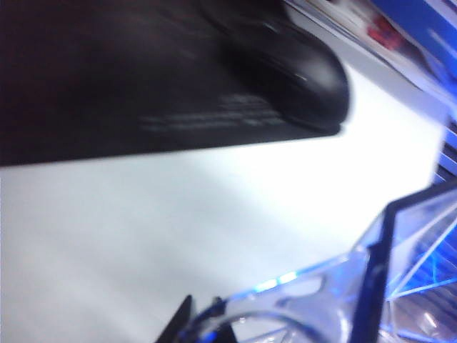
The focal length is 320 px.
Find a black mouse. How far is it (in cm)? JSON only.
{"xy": [286, 66], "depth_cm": 23.4}
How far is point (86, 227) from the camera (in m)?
0.17
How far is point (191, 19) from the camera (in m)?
0.28
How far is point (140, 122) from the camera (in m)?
0.21
